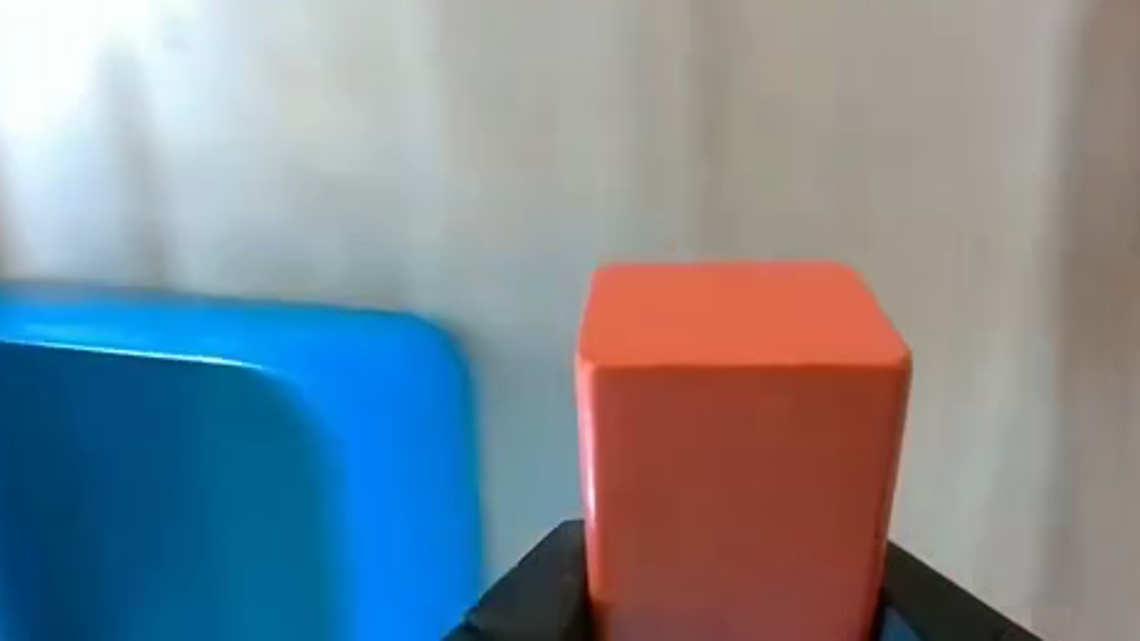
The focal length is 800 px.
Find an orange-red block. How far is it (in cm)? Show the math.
Position in the image: (743, 356)
Edges: (588, 541), (884, 541)
Size in pixels = 884 − 588 = 296 px
Real size ≈ 2.8 cm
Distance = focal length × real size ÷ size in pixels = 800 × 2.8 ÷ 296 = 7.6 cm
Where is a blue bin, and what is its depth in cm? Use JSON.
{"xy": [161, 472], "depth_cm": 25.8}
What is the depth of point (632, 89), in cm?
17.8
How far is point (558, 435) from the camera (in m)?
0.21
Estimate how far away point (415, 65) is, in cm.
19.1
